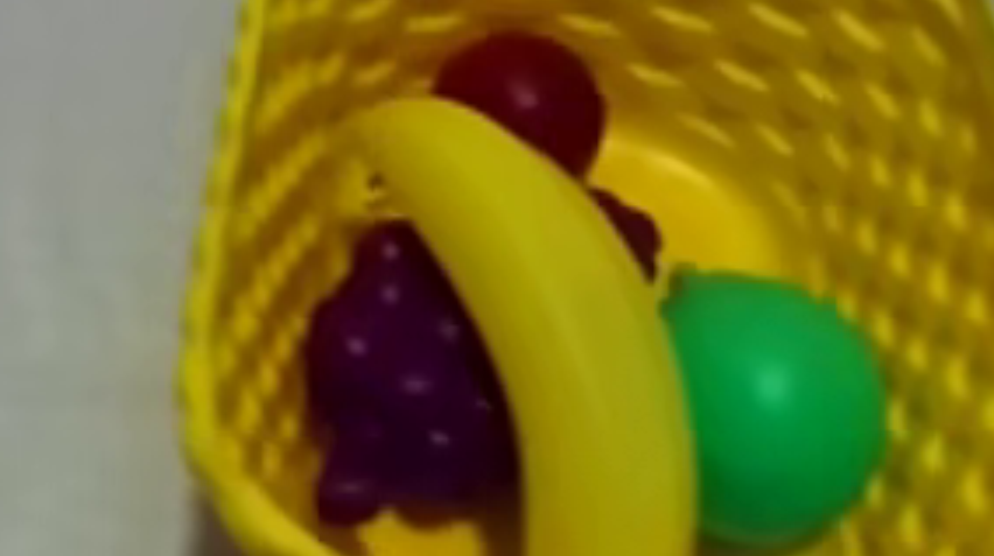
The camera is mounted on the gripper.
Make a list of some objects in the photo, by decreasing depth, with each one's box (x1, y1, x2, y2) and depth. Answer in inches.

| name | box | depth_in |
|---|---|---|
| red toy fruit | [434, 31, 606, 178] | 13.4 |
| green toy fruit | [662, 273, 889, 549] | 11.5 |

